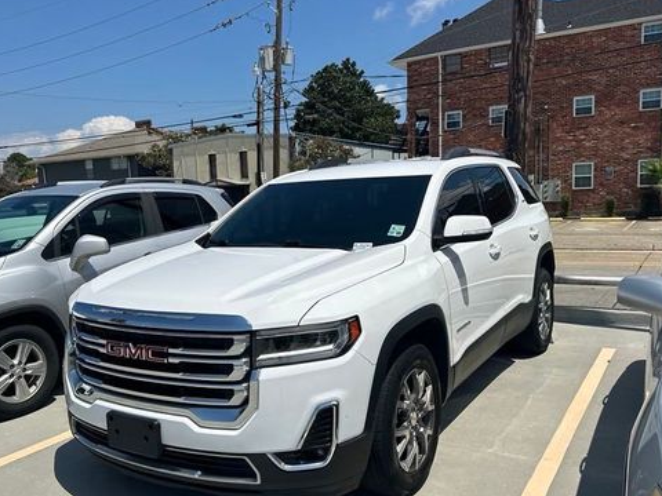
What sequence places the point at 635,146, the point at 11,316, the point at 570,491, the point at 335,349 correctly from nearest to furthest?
the point at 335,349
the point at 570,491
the point at 11,316
the point at 635,146

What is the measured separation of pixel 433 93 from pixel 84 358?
3344 cm

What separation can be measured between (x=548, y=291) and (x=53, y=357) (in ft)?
14.6

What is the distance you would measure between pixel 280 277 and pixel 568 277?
20.8ft

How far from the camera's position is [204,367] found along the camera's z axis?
290 centimetres

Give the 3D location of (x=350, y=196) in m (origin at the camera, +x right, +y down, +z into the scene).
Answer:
(0.13, -0.34, 4.34)

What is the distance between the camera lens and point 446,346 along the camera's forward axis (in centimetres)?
382

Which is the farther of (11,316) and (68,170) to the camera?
(68,170)

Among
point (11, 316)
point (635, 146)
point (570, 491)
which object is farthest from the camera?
point (635, 146)

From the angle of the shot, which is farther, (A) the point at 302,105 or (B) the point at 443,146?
(A) the point at 302,105

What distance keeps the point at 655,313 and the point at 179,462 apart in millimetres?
2199

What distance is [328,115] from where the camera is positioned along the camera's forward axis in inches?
2520

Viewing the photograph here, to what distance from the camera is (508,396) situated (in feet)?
16.6

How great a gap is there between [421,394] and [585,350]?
3.44 metres

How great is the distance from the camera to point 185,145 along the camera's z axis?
127 feet

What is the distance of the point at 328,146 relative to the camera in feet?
129

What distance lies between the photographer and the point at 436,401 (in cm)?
365

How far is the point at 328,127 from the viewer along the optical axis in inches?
2508

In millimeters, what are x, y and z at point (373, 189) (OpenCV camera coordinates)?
(274, -384, 4328)

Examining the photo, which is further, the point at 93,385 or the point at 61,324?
the point at 61,324

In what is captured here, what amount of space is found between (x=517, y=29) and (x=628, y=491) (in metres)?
9.40

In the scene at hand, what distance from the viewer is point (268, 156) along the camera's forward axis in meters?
38.3

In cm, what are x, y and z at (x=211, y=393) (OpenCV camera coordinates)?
(-54, 66, 289)
